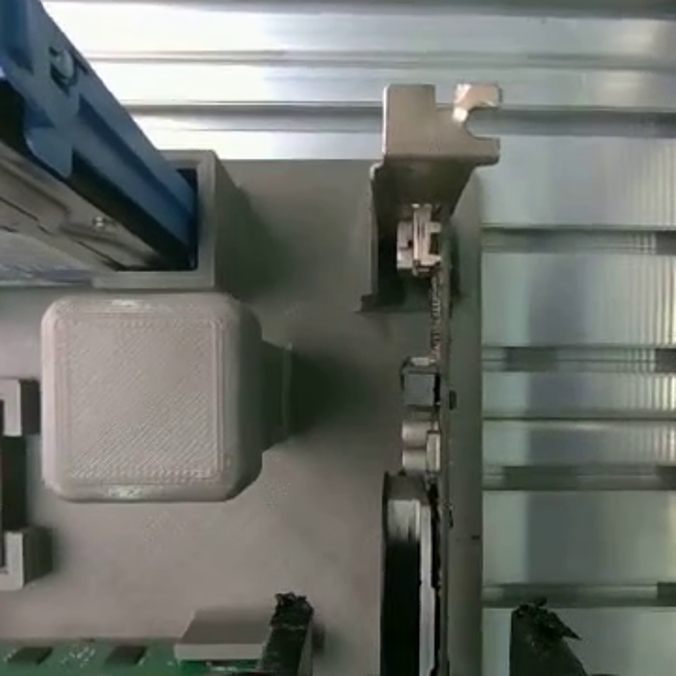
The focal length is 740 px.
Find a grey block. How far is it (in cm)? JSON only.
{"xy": [154, 409], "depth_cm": 9.9}
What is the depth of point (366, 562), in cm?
24.1
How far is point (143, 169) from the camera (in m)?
0.159
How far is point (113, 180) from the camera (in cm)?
14.3
